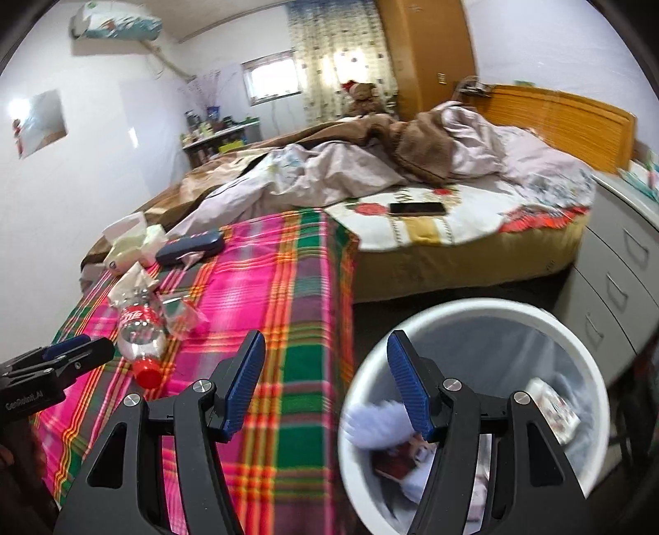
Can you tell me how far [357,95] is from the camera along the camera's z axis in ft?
6.570

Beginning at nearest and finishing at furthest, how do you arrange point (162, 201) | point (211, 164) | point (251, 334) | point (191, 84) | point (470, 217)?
1. point (251, 334)
2. point (470, 217)
3. point (162, 201)
4. point (211, 164)
5. point (191, 84)

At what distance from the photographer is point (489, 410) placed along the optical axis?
0.062 m

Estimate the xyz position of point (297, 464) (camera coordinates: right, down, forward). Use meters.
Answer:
(-0.017, 0.135, 0.141)

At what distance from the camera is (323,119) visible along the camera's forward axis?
222.5 cm

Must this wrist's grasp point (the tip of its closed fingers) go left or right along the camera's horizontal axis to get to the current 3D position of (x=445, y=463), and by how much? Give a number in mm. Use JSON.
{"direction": "right", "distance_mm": 29}

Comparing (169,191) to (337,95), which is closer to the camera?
(169,191)

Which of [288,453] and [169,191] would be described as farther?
[169,191]

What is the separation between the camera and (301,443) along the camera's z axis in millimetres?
155

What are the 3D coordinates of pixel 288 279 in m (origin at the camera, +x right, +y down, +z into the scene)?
(-0.042, 0.007, 0.310)

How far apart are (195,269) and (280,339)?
223mm

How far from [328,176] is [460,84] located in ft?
4.870

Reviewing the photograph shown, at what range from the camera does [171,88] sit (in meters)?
1.694

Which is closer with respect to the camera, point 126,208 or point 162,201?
point 162,201

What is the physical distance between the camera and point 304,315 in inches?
10.16

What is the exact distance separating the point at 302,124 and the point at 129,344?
2663mm

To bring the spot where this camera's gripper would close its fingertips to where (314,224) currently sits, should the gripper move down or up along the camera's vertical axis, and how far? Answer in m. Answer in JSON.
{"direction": "up", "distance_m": 0.115}

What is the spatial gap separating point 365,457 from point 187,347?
0.696ft

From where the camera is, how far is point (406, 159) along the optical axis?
743 millimetres

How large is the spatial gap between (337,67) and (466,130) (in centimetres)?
194.9

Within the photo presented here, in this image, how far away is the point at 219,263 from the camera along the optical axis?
0.370 metres

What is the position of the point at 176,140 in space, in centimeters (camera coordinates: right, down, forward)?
(-142.4, -129.3, 192.6)

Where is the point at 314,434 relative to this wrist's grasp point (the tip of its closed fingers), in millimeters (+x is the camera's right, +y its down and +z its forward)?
(-7, 82, 30)

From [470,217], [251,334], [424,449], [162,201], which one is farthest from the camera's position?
[162,201]

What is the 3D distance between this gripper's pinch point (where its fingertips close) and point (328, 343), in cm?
10.5

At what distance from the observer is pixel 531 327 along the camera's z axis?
184 mm

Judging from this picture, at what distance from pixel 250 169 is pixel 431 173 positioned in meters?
0.627
